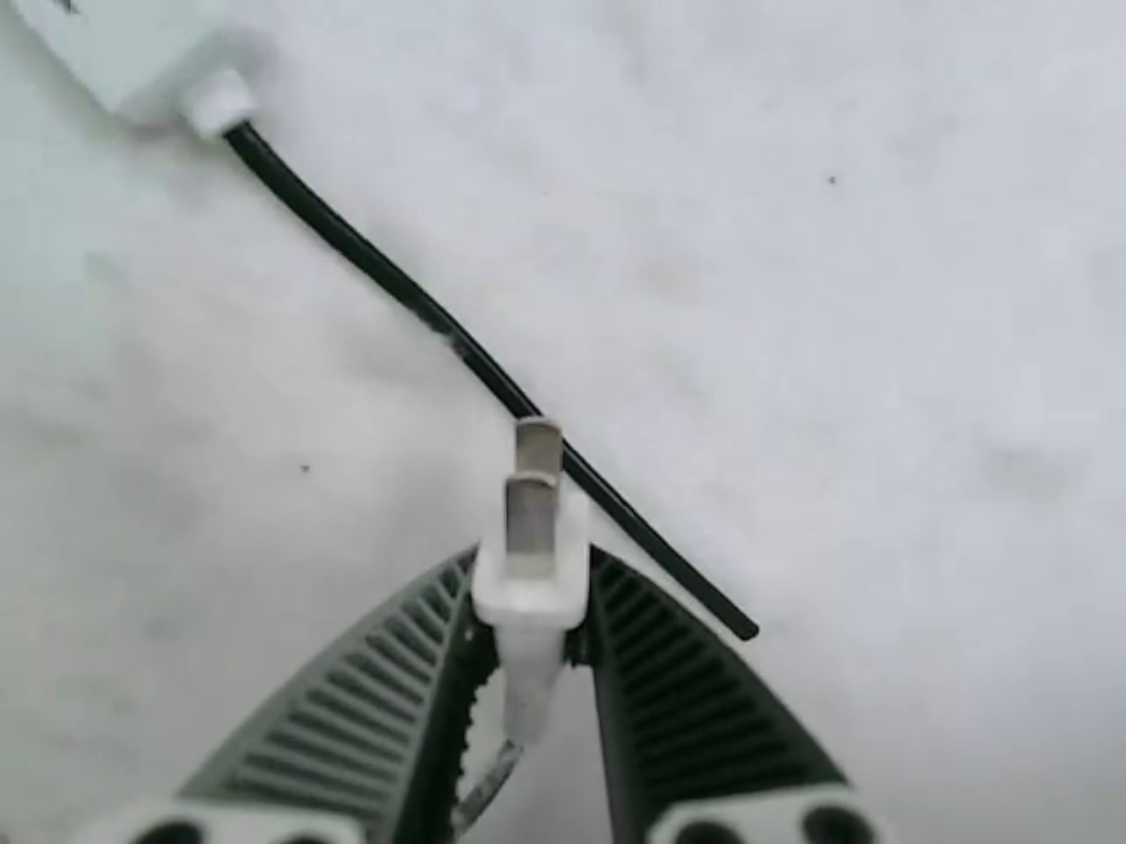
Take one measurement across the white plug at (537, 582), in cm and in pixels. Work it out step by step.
Actual size ≈ 1.7 cm
Endpoints: (474, 582), (588, 582)
Size in the image = 588 − 474 = 114 px
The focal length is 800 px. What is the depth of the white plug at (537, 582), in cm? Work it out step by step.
Depth = focal length × actual size / size in the image = 800 × 1.7 / 114 = 11.9 cm
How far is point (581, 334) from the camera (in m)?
0.135
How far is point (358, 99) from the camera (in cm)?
12.4
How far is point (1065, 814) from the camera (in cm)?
16.6
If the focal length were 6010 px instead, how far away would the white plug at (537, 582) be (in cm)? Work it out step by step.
Depth = focal length × actual size / size in the image = 6010 × 1.7 / 114 = 89.6 cm
